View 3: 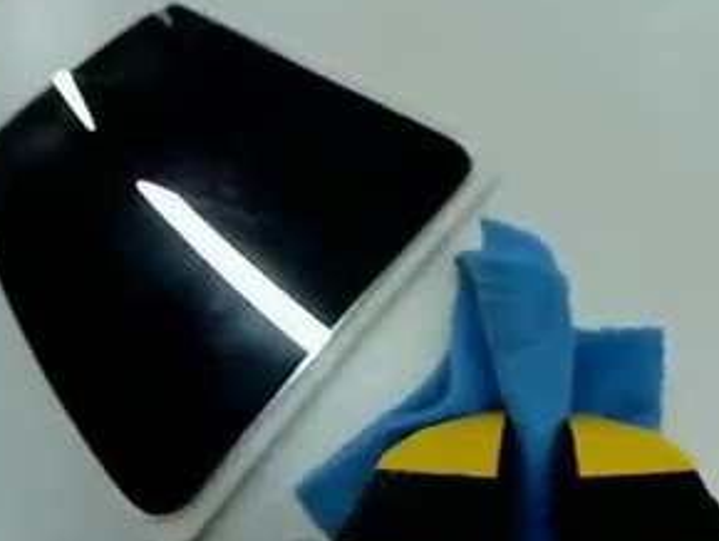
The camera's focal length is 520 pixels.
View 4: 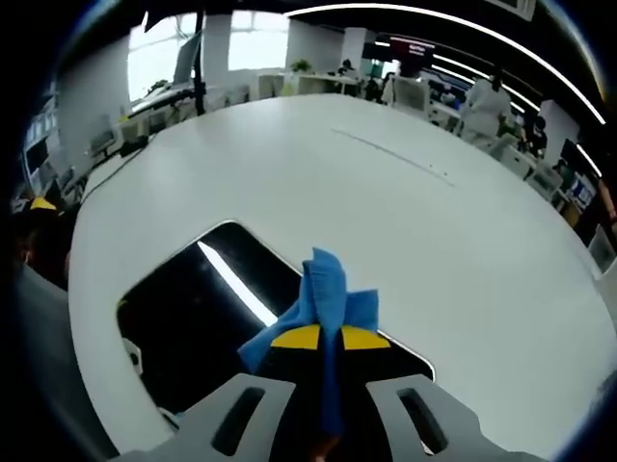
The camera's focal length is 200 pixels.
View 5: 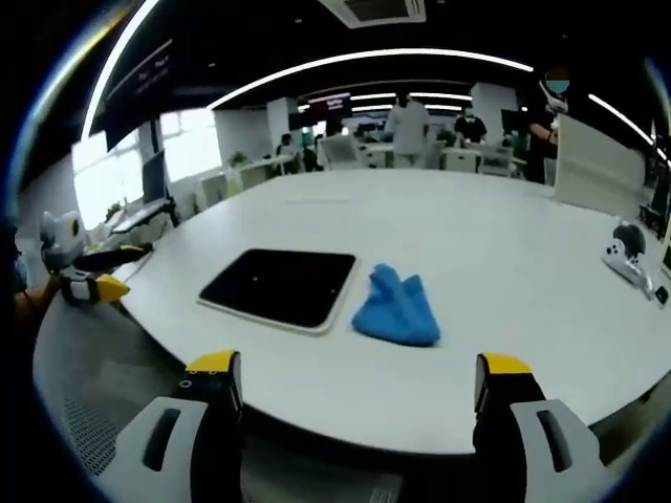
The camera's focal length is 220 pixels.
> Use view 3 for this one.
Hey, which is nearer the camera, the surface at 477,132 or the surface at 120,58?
the surface at 477,132
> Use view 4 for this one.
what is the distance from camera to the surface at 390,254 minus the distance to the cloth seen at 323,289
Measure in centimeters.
approximately 6.4 cm
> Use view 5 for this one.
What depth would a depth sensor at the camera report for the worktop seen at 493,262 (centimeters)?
approximately 30.6 cm
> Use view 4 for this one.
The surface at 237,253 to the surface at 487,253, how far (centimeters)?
approximately 29.4 cm
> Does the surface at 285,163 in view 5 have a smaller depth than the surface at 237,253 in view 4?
no
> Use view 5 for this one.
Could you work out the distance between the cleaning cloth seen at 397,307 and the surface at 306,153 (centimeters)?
approximately 493.5 cm
